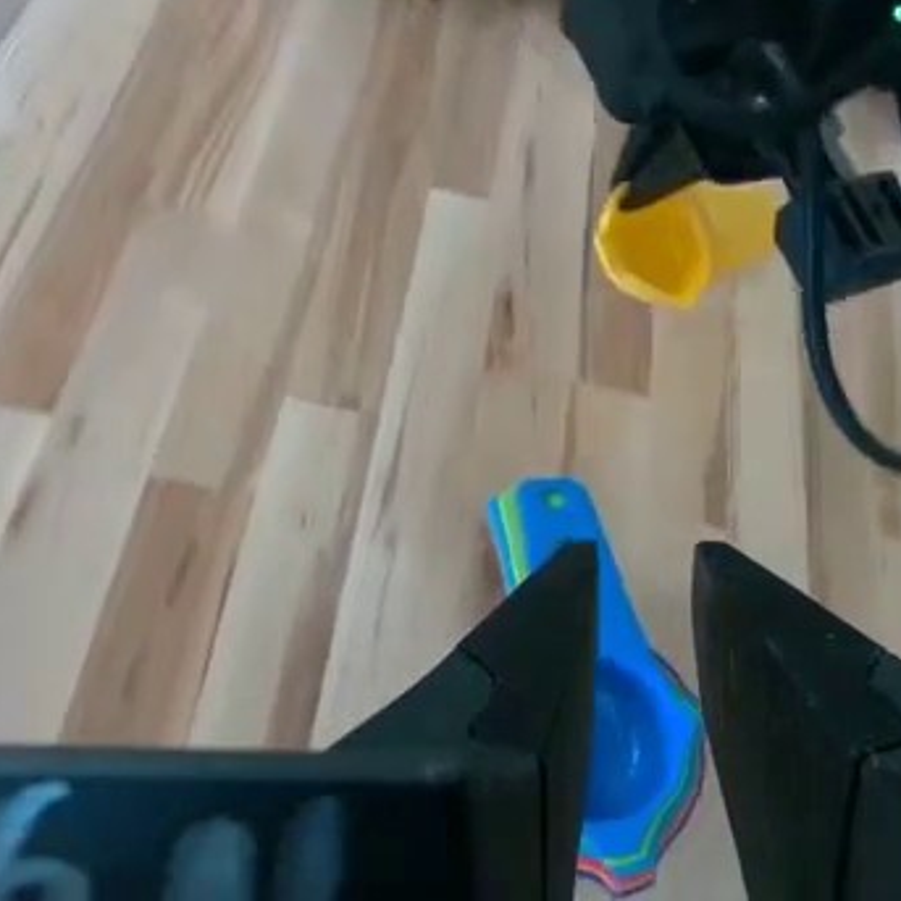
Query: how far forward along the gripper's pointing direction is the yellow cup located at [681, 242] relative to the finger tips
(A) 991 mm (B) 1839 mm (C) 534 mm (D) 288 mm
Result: D
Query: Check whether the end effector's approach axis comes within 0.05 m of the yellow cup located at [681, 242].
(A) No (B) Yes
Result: B
